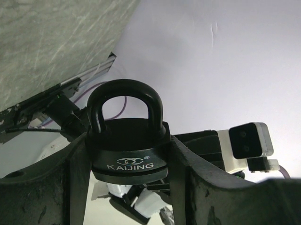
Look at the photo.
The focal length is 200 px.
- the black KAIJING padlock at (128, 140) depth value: 118 mm
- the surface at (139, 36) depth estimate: 626 mm
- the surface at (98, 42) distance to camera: 484 mm
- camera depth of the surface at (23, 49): 278 mm
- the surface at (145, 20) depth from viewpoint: 595 mm
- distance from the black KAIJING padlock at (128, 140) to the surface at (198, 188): 57 mm
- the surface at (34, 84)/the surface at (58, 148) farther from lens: the surface at (58, 148)
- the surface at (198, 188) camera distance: 70 mm
